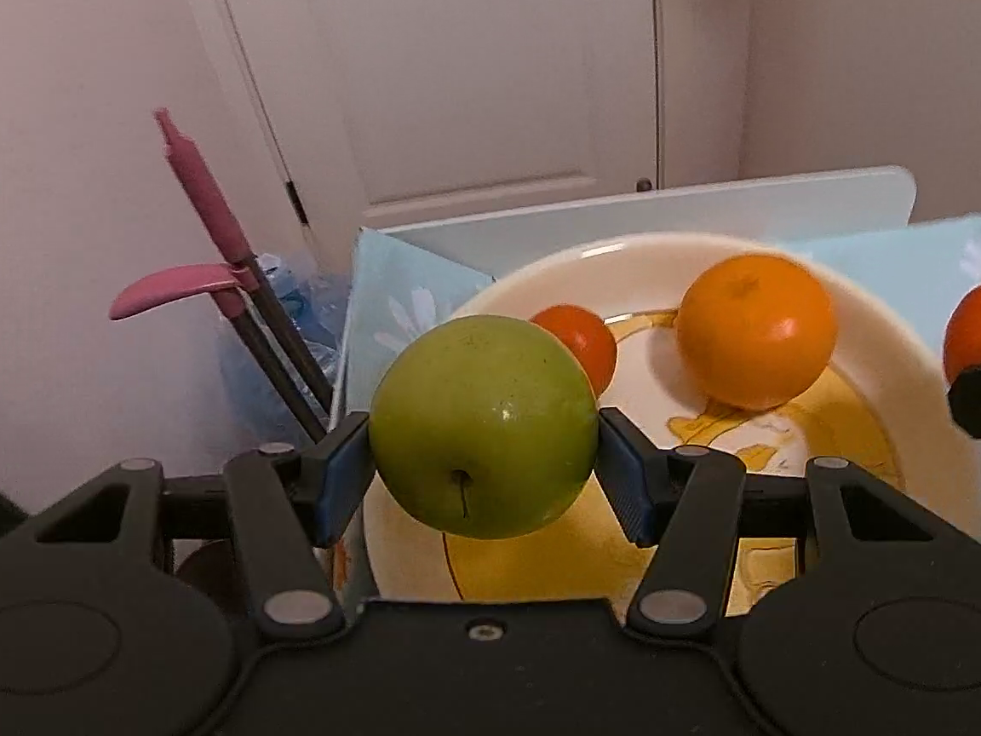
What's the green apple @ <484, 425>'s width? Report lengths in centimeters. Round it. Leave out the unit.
5
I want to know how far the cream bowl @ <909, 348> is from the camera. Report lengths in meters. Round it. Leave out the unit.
0.19
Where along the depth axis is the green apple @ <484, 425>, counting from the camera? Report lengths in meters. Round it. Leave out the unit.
0.12
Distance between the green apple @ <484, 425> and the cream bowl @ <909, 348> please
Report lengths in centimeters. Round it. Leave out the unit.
16
